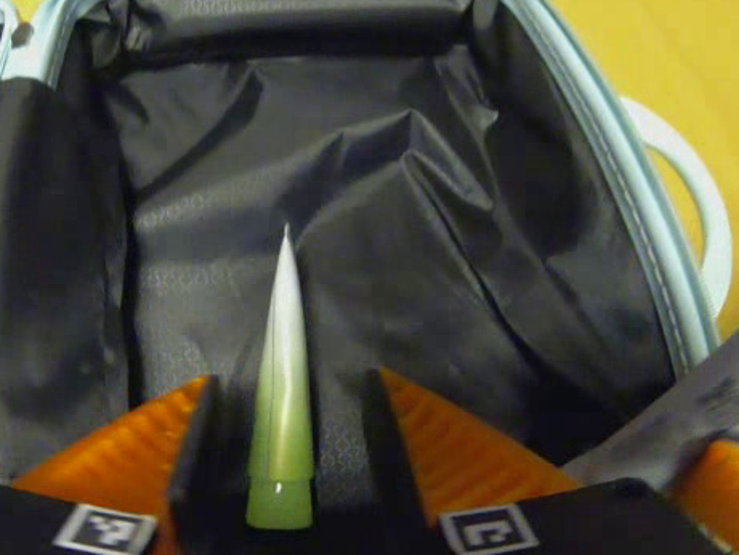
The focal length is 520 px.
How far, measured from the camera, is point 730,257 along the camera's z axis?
0.26 meters

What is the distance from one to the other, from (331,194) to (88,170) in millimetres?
101

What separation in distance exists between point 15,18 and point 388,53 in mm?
187

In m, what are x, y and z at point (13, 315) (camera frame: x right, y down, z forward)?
(-0.097, 0.017, 0.119)

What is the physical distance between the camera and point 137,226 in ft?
0.63

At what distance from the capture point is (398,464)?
104 millimetres

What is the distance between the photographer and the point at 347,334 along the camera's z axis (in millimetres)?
200

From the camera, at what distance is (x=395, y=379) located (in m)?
0.15

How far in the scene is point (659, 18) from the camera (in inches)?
13.78

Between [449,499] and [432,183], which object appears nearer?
[449,499]

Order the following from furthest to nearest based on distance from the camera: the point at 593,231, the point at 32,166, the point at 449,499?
1. the point at 593,231
2. the point at 32,166
3. the point at 449,499

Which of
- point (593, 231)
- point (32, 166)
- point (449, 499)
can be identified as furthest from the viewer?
point (593, 231)

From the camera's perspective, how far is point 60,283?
0.453ft

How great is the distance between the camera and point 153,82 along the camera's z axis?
21.5 centimetres

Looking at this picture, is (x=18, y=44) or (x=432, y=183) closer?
(x=18, y=44)

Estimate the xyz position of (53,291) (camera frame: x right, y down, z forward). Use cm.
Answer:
(-9.4, 0.9, 13.5)

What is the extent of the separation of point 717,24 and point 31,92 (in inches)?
22.79

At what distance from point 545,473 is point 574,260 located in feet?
0.42

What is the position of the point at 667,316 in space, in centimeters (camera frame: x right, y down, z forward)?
(11.1, 2.2, 16.9)

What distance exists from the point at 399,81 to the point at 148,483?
9.07 inches

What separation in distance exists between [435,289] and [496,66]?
0.13m

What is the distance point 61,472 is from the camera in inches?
3.36

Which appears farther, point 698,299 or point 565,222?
point 565,222
